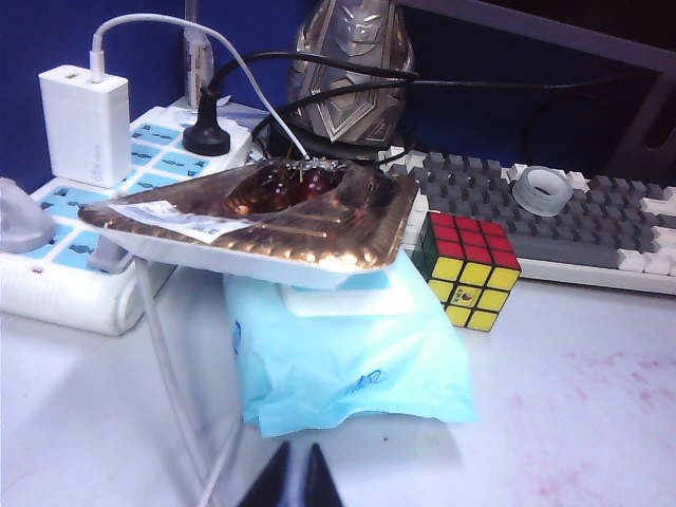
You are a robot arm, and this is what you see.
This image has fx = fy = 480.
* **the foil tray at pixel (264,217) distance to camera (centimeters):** 23.7
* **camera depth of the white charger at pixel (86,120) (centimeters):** 30.6
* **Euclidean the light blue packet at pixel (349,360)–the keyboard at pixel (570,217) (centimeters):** 29.1
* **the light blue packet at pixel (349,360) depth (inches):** 9.0
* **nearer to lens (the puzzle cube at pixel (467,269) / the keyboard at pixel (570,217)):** puzzle cube
